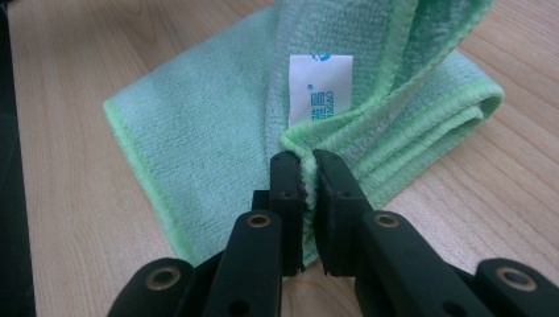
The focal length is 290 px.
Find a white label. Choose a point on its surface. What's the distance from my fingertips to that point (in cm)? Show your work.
Where the fingertips would meet: at (301, 175), depth ≈ 11.2 cm
White label: at (321, 87), depth ≈ 9.8 cm
Ahead = object depth − fingertip depth = 9.8 − 11.2 = -1.4 cm
Right of the fingertips ≈ 0.6 cm
Down from the fingertips ≈ -3.1 cm
Distance = √(ahead² + right² + down²) = √((-1.4)² + 0.6² + (-3.1)²) = 3.5 cm
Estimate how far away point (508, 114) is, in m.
0.115
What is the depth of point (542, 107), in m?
0.114
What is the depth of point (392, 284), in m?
0.053
